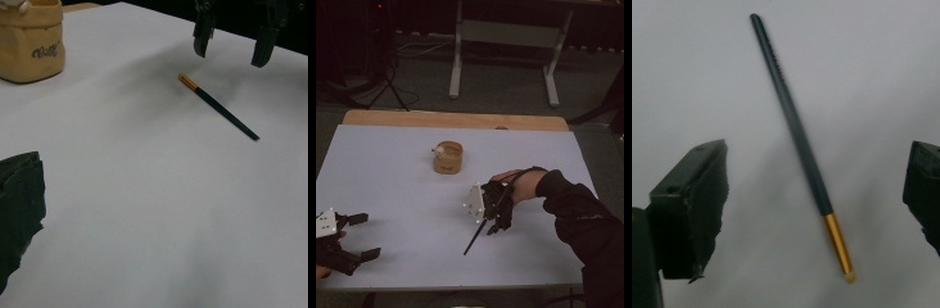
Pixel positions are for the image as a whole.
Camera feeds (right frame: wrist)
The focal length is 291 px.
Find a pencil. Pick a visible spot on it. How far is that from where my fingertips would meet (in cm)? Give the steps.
Where the fingertips would meet: pixel (810, 164), depth ≈ 11.2 cm
Pencil: pixel (799, 138), depth ≈ 15.2 cm
Forward = object depth − fingertip depth = 15.2 − 11.2 = 4.0 cm
Right of the fingertips ≈ -0.3 cm
Down from the fingertips ≈ -1.2 cm
Straight-line distance = √(forward² + right² + down²) = √(4.0² + (-0.3)² + (-1.2)²) = 4.2 cm
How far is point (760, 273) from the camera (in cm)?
16.2
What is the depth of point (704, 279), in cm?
16.1
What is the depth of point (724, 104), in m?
0.15
